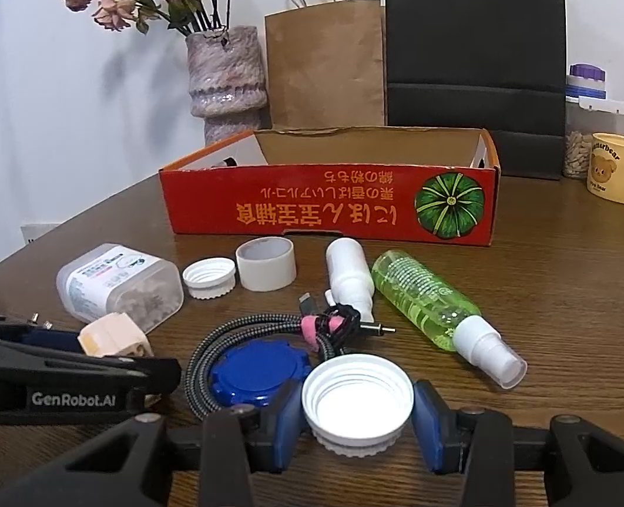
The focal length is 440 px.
Which object has the greater depth, the white screw cap at pixel 356,407 or the spot at pixel 411,160? -> the spot at pixel 411,160
Nearer to camera: the spot at pixel 346,389, or the spot at pixel 24,100? -> the spot at pixel 346,389
Would the spot at pixel 389,346 be farther from the viewpoint than the spot at pixel 560,79? Answer yes or no. -> no
distance from camera to the spot at pixel 249,412? No need to be exact. -> about 105 millimetres
